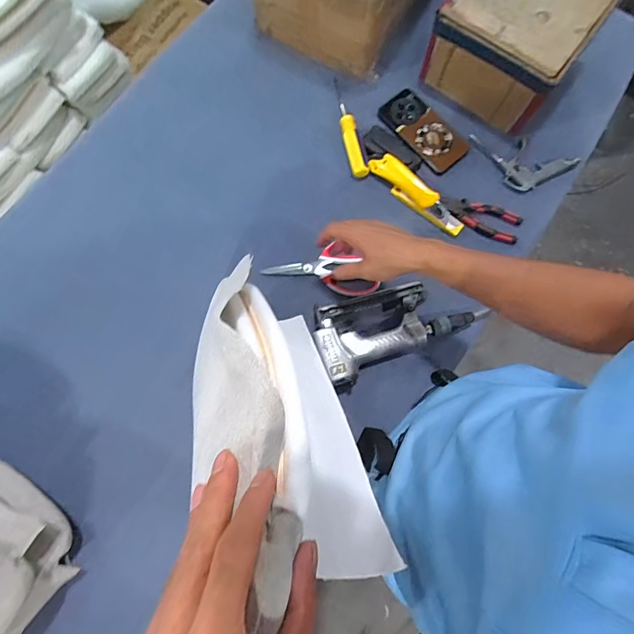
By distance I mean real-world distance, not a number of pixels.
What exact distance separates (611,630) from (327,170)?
25.86 inches

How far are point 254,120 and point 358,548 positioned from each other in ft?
2.15

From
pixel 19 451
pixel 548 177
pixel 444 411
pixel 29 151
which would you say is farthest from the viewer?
pixel 29 151

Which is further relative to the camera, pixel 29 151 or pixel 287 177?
pixel 29 151

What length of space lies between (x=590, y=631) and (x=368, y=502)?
16.3 centimetres

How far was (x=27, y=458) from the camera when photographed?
0.56 m

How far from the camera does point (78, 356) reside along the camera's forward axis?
2.031 ft

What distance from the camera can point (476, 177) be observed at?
0.67m

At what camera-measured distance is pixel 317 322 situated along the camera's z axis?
0.60m

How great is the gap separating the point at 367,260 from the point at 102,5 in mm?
1721

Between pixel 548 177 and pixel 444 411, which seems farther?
pixel 548 177

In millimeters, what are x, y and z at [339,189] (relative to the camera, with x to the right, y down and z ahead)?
(39, -224, 689)

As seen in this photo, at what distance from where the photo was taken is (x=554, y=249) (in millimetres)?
1412

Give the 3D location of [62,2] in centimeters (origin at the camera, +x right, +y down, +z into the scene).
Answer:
(-62.2, -76.8, 95.9)

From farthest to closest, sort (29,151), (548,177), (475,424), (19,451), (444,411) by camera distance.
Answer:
(29,151), (548,177), (19,451), (444,411), (475,424)

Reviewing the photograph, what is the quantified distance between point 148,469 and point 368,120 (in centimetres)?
68.8

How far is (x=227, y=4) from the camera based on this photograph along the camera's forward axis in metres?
0.64

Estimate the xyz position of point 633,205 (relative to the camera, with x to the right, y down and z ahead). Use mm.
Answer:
(1176, -414, 1456)

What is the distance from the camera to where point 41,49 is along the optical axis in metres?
0.99

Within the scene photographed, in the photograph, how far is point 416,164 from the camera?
68.2 centimetres

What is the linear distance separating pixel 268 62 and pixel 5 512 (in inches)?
29.92

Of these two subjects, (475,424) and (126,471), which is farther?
(126,471)

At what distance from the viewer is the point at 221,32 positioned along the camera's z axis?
2.075ft
